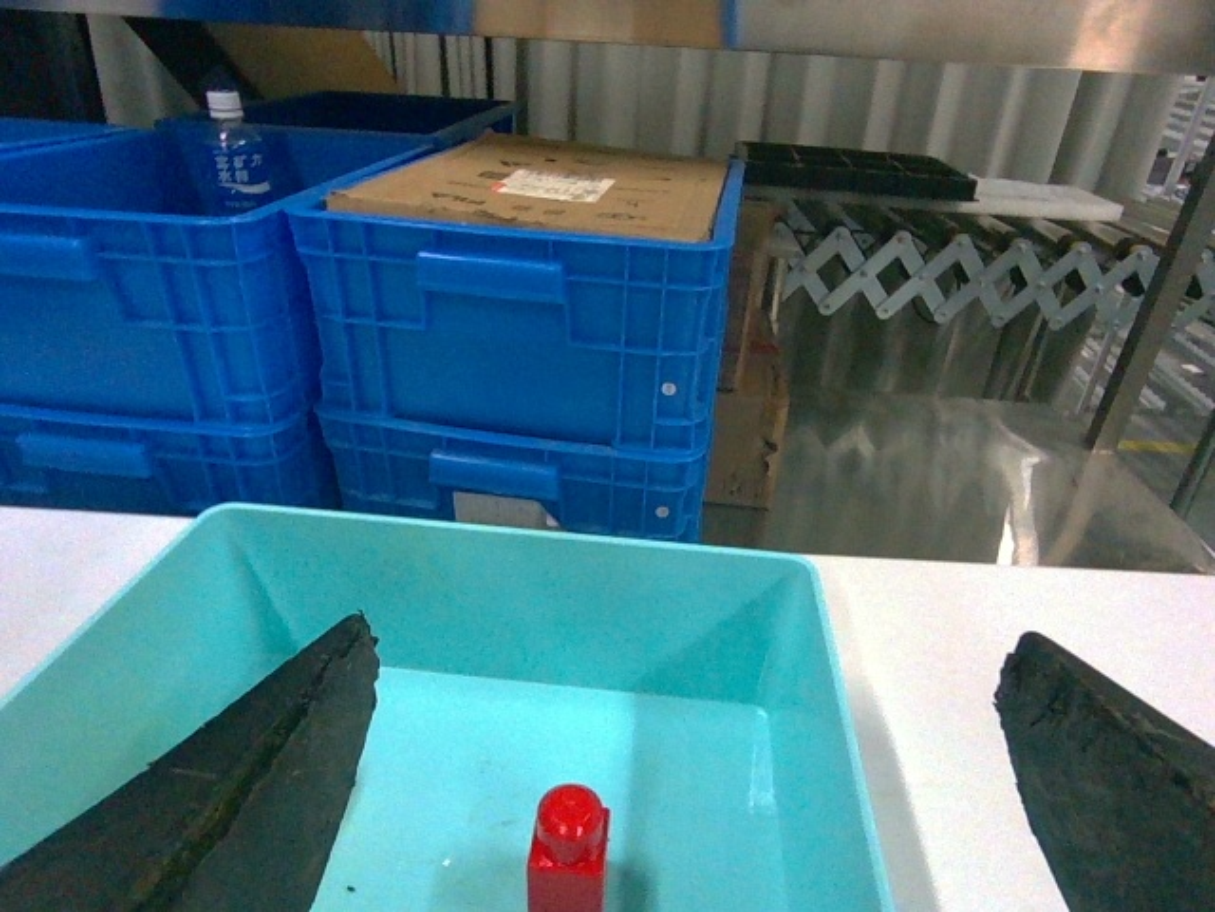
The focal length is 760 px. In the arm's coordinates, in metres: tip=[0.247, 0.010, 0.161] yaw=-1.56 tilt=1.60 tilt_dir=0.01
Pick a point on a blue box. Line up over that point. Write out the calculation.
Blue box: at (798, 629)
Going straight down, the gripper lands: below the picture
Gap right in the picture ≈ 0.081 m
Gap up in the picture ≈ 0.217 m
Picture right, in the arm's axes = (cos(yaw), sin(yaw)) = (cos(-1.56), sin(-1.56)) = (0.011, -1.000)
Picture up, in the arm's axes = (-sin(yaw), cos(yaw)) = (1.000, 0.011)
Move = gap right · picture right + gap up · picture up = 0.081 · (0.011, -1.000) + 0.217 · (1.000, 0.011) = (0.218, -0.079) m
Target = tip + move = (0.247, 0.010) + (0.218, -0.079) = (0.465, -0.069) m
Length of the move = √(0.218² + (-0.079)²) = 0.232 m
Lined up to begin with (within 0.02 m)? 0.232 ≥ 0.02, so no
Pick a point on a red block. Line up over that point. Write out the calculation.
Red block: at (566, 852)
Going straight down, the gripper lands: below the picture
Gap right in the picture ≈ -0.025 m
Gap up in the picture ≈ 0.112 m
Picture right, in the arm's axes = (cos(yaw), sin(yaw)) = (cos(-1.56), sin(-1.56)) = (0.011, -1.000)
Picture up, in the arm's axes = (-sin(yaw), cos(yaw)) = (1.000, 0.011)
Move = gap right · picture right + gap up · picture up = -0.025 · (0.011, -1.000) + 0.112 · (1.000, 0.011) = (0.112, 0.026) m
Target = tip + move = (0.247, 0.010) + (0.112, 0.026) = (0.359, 0.036) m
Length of the move = √(0.112² + 0.026²) = 0.115 m
Lined up to begin with (within 0.02 m)? 0.115 ≥ 0.02, so no
